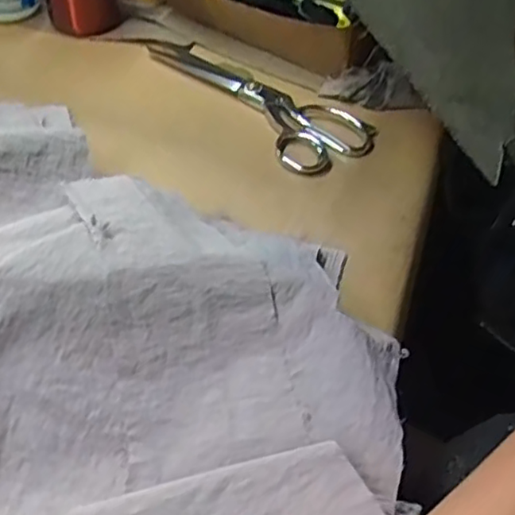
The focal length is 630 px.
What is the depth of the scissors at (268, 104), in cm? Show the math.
Edges: (147, 49), (372, 150)
True span parallel to the image plane ≈ 22.9 cm
Span in pixels = √((372 − 147)² + (150 − 49)²) = 247 px
Distance from the camera = focal length × true span ÷ span in pixels = 630 × 22.9 ÷ 247 = 58.4 cm
